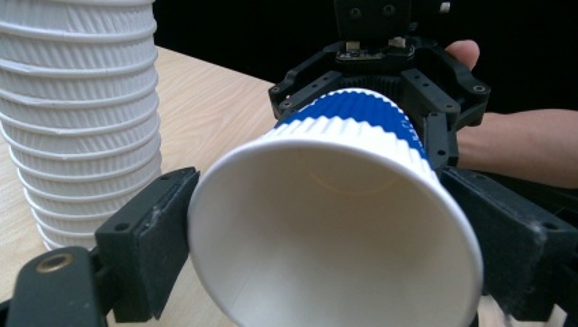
### Estimate the real-world distance between the spot at (x=397, y=237) and the spot at (x=146, y=239). Report lengths in cm.
7.1cm

### Which is nearer to us in this shot, the spot at (x=397, y=237) or the spot at (x=314, y=98)?
the spot at (x=397, y=237)

### Please tell me the depth of the spot at (x=428, y=112) as seen from the camera. Report lengths in cm.
14.8cm

### What's the depth to the spot at (x=270, y=243) (cm)?
9.8cm

### How far into the scene is the spot at (x=315, y=286), counting from the camera (cm)?
9.3cm

### Please report the distance between the lens and the spot at (x=426, y=98). Report lengths in cm.
15.0cm

